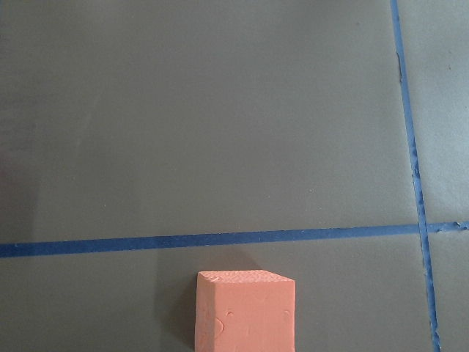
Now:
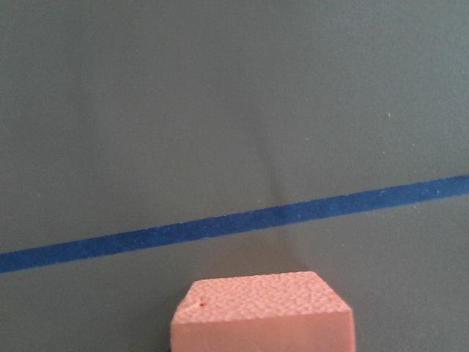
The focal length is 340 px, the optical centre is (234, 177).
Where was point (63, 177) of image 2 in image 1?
[123, 196]
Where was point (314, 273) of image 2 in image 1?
[266, 271]
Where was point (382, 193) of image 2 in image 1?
[302, 231]
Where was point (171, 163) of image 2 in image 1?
[192, 198]
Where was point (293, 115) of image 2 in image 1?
[263, 182]
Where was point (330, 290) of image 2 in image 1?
[280, 276]
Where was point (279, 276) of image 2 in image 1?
[247, 271]
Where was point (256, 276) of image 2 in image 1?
[234, 271]
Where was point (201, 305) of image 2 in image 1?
[219, 277]
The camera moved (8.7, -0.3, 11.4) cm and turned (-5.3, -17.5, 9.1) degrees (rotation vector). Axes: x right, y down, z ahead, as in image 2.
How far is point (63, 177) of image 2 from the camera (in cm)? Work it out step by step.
Match in image 1: (123, 196)
Lens distortion: small
Without the rotation = (123, 196) rotated by (5.3, 17.5, -9.1) degrees = (232, 173)
Disparity in x = 232 - 63 = 169 px
Pixels from centre = 232 - 234 = -2 px
Depth = (focal length · move right - pixels from centre · move ahead) / disparity = (340 · 8.7 - (-2) · 11.4) / 169 = (2958 - (-22.8)) / 169 = 2980.8 / 169 = 17.6 cm
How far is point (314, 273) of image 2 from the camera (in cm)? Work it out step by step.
Match in image 1: (266, 271)
Lens distortion: small
Without the rotation = (266, 271) rotated by (5.3, 17.5, -9.1) degrees = (389, 229)
Disparity in x = 389 - 314 = 75 px
Pixels from centre = 389 - 234 = 155 px
Depth = (focal length · move right - pixels from centre · move ahead) / disparity = (340 · 8.7 - 155 · 11.4) / 75 = (2958 - 1767) / 75 = 1191 / 75 = 15.9 cm
